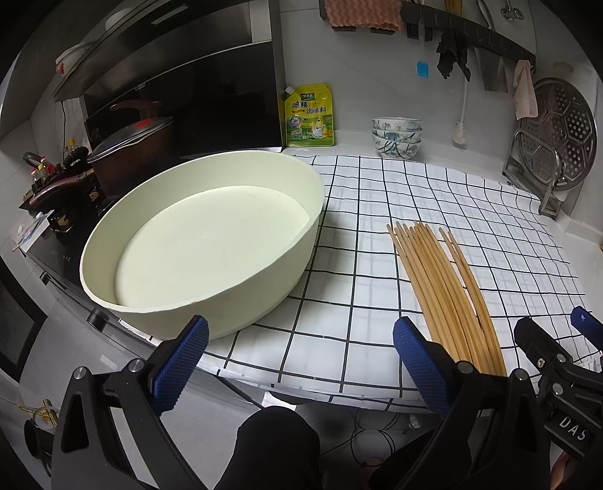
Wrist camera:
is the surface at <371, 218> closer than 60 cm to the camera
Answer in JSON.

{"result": true}

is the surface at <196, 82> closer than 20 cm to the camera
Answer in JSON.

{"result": false}

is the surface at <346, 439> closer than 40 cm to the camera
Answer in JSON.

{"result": false}

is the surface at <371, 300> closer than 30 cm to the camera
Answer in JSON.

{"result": true}

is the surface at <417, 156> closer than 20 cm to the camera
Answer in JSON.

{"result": false}

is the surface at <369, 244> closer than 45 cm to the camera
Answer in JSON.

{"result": true}

